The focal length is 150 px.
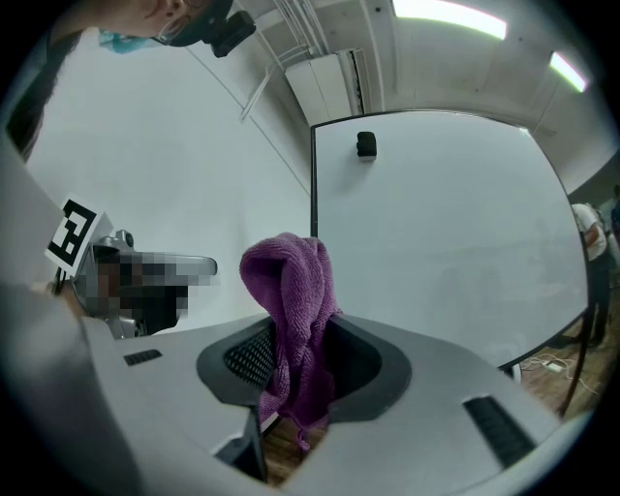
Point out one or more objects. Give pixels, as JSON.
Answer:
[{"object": "cloth", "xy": [289, 311]}]

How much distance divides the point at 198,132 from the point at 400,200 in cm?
81.6

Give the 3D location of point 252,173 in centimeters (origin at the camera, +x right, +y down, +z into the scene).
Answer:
(-33.7, -41.8, 80.2)

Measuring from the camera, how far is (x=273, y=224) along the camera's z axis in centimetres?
97.7

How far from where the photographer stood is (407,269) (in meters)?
0.28

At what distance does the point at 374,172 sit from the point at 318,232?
23.5cm

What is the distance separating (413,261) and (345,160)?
346 mm

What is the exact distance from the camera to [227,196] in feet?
2.04

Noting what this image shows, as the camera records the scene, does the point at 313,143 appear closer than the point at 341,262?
No

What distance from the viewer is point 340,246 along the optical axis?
35.0 cm

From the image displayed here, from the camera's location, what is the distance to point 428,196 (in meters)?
0.30

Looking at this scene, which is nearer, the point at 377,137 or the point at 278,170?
the point at 377,137

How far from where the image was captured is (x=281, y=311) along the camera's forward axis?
0.09 meters

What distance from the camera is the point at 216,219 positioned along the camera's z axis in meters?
0.56

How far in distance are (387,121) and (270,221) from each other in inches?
32.42

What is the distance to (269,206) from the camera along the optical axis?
3.106 feet

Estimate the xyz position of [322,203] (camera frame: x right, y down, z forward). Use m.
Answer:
(0.039, -0.110, 0.399)
